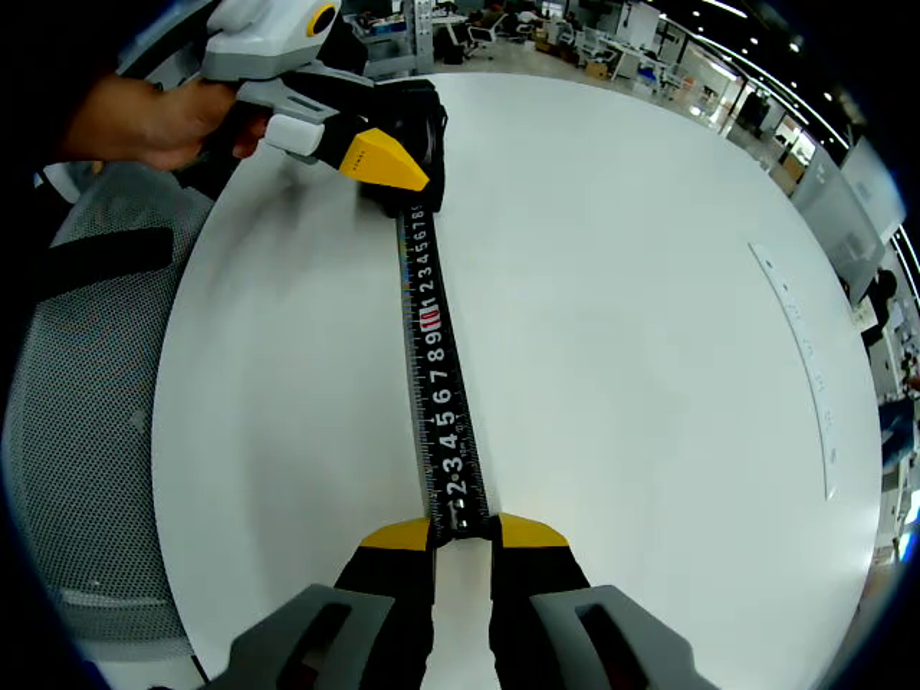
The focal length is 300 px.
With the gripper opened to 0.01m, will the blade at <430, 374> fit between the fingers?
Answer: no
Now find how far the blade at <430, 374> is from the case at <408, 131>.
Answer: I get 0.147m.
